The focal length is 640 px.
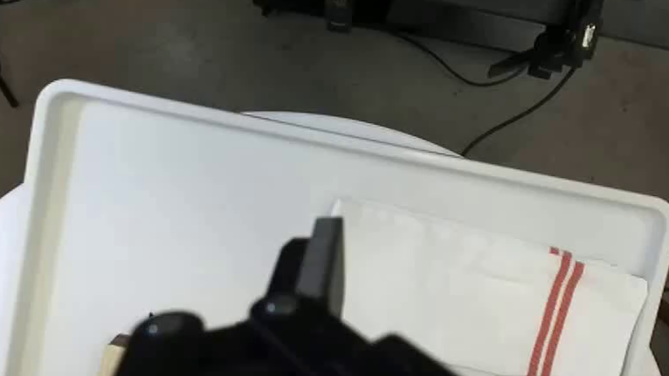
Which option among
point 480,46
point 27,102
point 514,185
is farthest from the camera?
point 27,102

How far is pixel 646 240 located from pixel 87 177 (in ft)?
1.952

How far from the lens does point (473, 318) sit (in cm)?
67.7

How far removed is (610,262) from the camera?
0.666m

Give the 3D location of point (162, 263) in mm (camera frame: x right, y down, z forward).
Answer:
(-179, 79, 696)

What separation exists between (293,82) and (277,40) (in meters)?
0.106

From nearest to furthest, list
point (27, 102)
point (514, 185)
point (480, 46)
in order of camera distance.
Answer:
point (514, 185), point (480, 46), point (27, 102)

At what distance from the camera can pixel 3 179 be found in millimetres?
1634

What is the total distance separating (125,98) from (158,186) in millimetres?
96

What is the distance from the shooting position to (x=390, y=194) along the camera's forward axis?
674mm

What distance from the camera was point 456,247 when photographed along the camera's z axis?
671mm

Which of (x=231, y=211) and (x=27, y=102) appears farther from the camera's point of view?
(x=27, y=102)

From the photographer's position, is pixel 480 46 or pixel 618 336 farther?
pixel 480 46

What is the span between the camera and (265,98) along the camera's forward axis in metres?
1.560

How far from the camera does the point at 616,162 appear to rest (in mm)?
1505

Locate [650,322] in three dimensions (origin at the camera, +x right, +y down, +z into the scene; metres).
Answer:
(0.340, 0.145, 0.666)

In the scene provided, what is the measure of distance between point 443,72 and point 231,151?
955 mm

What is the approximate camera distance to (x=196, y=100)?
5.151ft

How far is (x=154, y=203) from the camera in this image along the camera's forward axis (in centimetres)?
69.1

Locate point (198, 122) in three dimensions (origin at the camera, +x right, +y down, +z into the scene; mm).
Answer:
(-140, -69, 681)

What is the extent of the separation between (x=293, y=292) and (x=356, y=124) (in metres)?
0.576

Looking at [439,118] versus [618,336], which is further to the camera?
[439,118]

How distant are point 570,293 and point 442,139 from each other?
2.982 ft
